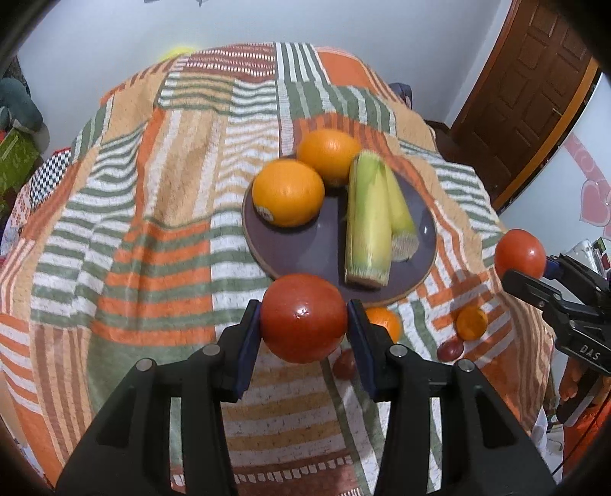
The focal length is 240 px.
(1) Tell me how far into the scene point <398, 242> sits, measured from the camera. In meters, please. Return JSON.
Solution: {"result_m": 0.19}
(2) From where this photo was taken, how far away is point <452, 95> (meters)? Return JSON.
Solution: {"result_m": 1.42}
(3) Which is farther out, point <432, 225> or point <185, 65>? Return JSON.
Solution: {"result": "point <185, 65>"}
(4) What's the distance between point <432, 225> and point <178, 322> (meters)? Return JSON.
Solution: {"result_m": 0.25}
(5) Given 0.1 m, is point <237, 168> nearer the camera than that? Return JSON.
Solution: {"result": false}
